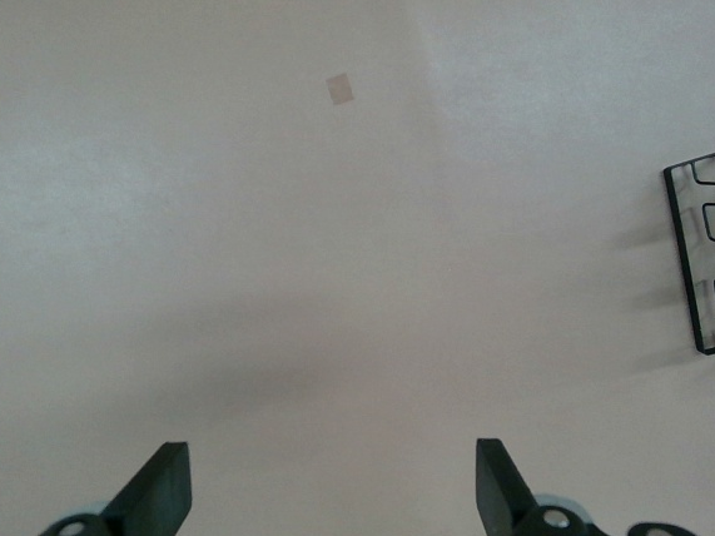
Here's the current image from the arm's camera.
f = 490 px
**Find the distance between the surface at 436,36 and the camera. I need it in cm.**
52cm

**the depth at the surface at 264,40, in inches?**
21in

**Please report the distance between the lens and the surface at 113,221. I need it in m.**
0.57m

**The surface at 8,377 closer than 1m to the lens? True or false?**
true

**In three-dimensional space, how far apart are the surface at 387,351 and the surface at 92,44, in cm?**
48cm

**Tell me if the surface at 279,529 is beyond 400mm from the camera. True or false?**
true

